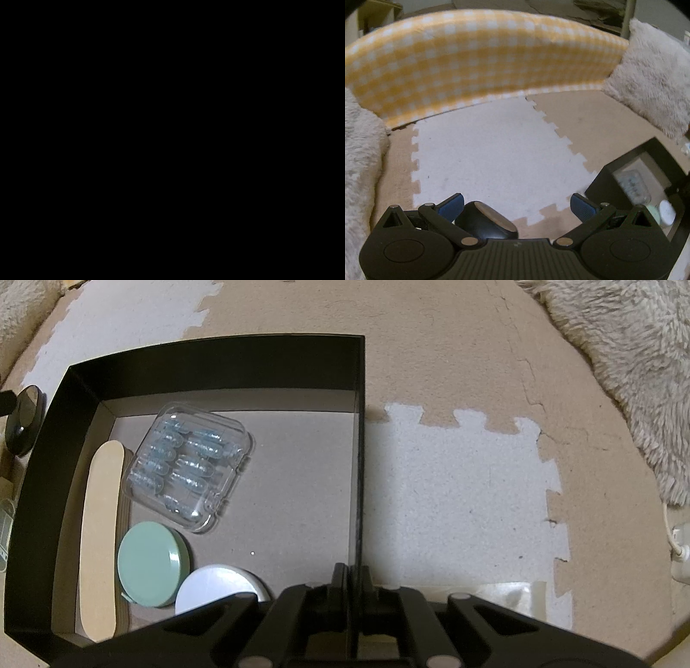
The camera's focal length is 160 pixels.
For the spot at (x=640, y=236) versus the dark puck at (x=487, y=222), the deeper object is the dark puck at (x=487, y=222).
Between the spot at (x=593, y=83) and the spot at (x=467, y=138), the greater distance from the camera belongs to the spot at (x=593, y=83).
Measured from the camera, the spot at (x=573, y=162) is 27.2 cm away.
Measured in 3D, the distance from the dark puck at (x=487, y=222) to the spot at (x=467, y=138) is 17.6 cm.
Of the spot at (x=559, y=140) and the spot at (x=449, y=184), the lower depth value goes to the spot at (x=449, y=184).
